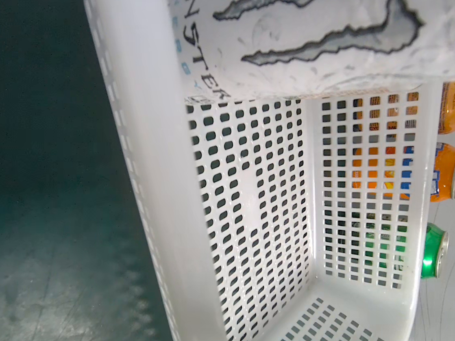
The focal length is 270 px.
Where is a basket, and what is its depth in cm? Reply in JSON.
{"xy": [281, 192], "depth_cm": 25.1}
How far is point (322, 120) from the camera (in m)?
0.25
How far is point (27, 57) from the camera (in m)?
0.12
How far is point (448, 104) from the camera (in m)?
0.28
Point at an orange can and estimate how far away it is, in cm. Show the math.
Position in the image: (449, 157)
Edge pixels: (443, 200), (450, 145)
Size in pixels = √((450 − 443)² + (200 − 145)²) = 55 px
Real size ≈ 5.6 cm
Depth = focal length × real size ÷ size in pixels = 270 × 5.6 ÷ 55 = 27.5 cm
